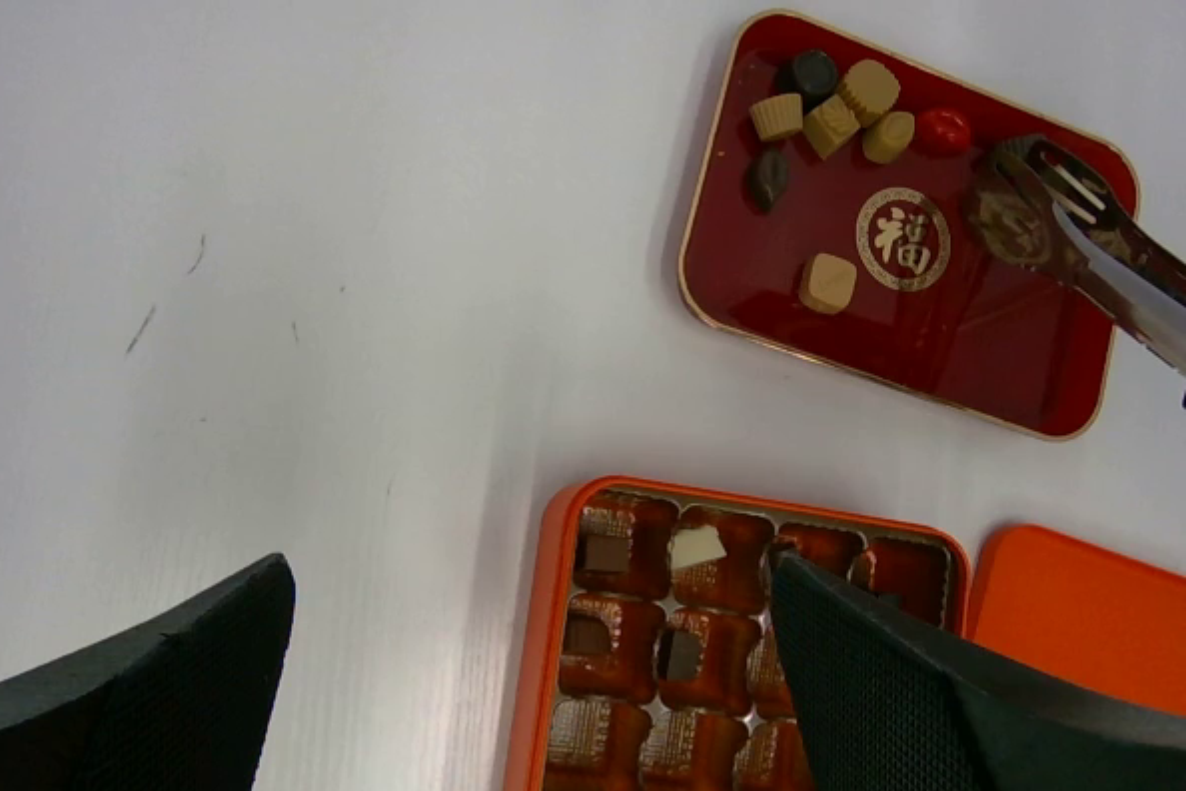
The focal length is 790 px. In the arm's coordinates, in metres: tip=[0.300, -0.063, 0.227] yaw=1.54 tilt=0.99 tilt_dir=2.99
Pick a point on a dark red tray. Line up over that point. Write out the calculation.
Dark red tray: pixel (993, 340)
Going straight down, the gripper lands at: (450, 572)
Error right in the image ≈ 0.283 m
Error up in the image ≈ 0.121 m
Image right, in the arm's axes = (cos(yaw), sin(yaw)) = (cos(1.54), sin(1.54)) = (0.031, 1.000)
Image up, in the arm's axes = (-sin(yaw), cos(yaw)) = (-1.000, 0.031)
Move = error right × image right + error up × image up = 0.283 × (0.031, 1.000) + 0.121 × (-1.000, 0.031) = (-0.112, 0.287) m
New position = tip + move = (0.300, -0.063) + (-0.112, 0.287) = (0.188, 0.224) m
Distance to move = √((-0.112)² + 0.287²) = 0.308 m
Lined up already (within 0.02 m)? 0.308 ≥ 0.02, so no
